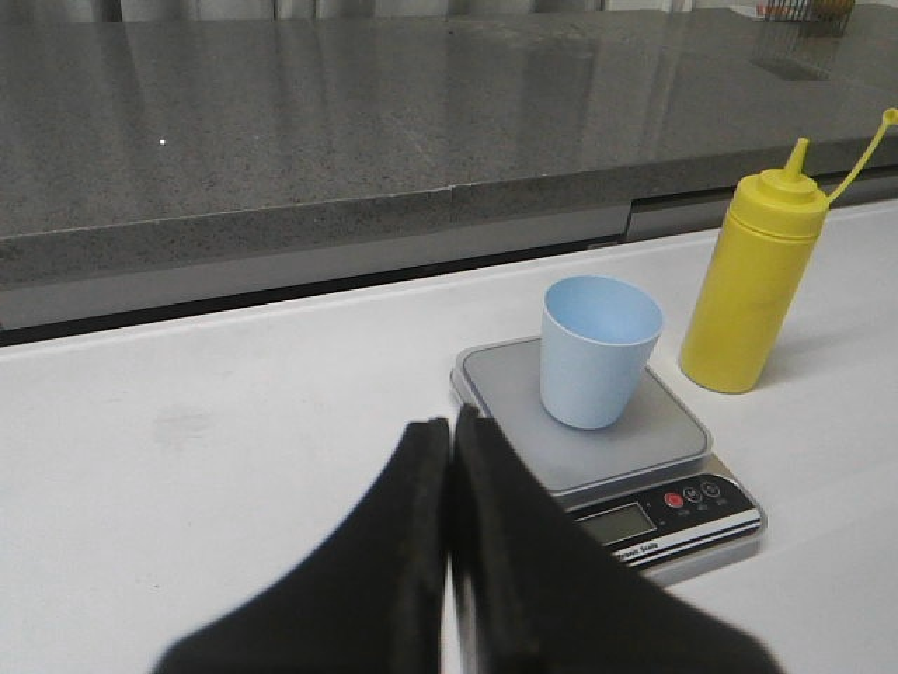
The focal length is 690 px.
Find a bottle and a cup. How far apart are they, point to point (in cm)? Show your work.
Bottle: pixel (778, 211), depth ~ 45.5 cm
Cup: pixel (604, 323), depth ~ 45.9 cm
Gap across the image ~ 13.5 cm
Depth gap = 45.9 - 45.5 = 0.4 cm
Total distance = sqrt(gap across the image**2 + depth gap**2) = sqrt(13.5**2 + 0.4**2) = 13.5 cm
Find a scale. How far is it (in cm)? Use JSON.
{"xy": [643, 483], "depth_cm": 44.2}
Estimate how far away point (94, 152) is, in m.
0.618
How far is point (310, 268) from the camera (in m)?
0.620
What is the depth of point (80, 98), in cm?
72.3
